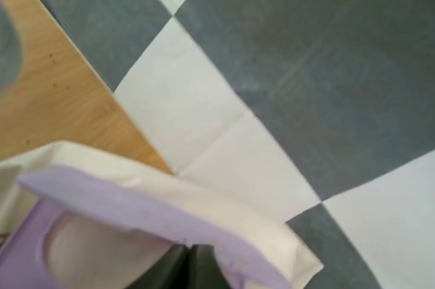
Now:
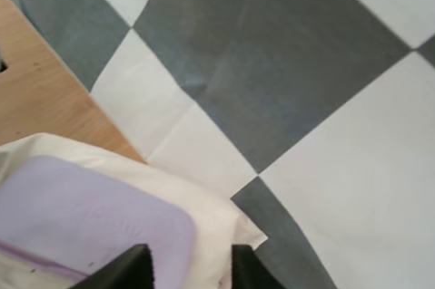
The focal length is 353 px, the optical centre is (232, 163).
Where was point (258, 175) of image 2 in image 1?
[321, 202]
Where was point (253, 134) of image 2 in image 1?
[326, 155]
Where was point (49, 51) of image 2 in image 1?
[66, 39]
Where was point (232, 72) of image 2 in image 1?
[309, 78]
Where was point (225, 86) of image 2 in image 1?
[295, 95]
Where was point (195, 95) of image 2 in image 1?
[251, 102]
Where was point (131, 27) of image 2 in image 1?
[172, 15]
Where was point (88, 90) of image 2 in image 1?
[111, 89]
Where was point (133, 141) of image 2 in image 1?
[165, 152]
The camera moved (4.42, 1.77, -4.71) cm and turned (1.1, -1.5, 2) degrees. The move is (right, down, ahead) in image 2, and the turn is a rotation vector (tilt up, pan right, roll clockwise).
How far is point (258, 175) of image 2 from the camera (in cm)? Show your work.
Match in image 1: (321, 202)
Lens distortion: small
With the camera's turn undone = (321, 202) rotated by (-1.1, 1.5, -2) degrees = (333, 206)
Shift in x = 333 - 258 = 75 px
Pixels from centre = 333 - 232 = 101 px
Depth = (focal length * move right - pixels from centre * move ahead) / shift = (353 * 4.42 - 101 * (-4.71)) / 75 = (1560.26 - (-475.71)) / 75 = 2035.97 / 75 = 27.1 cm
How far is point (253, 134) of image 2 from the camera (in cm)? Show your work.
Match in image 1: (326, 155)
Lens distortion: small
With the camera's turn undone = (326, 155) rotated by (-1.1, 1.5, -2) degrees = (336, 158)
Shift in x = 336 - 253 = 83 px
Pixels from centre = 336 - 232 = 104 px
Depth = (focal length * move right - pixels from centre * move ahead) / shift = (353 * 4.42 - 104 * (-4.71)) / 83 = (1560.26 - (-489.84)) / 83 = 2050.1 / 83 = 24.7 cm
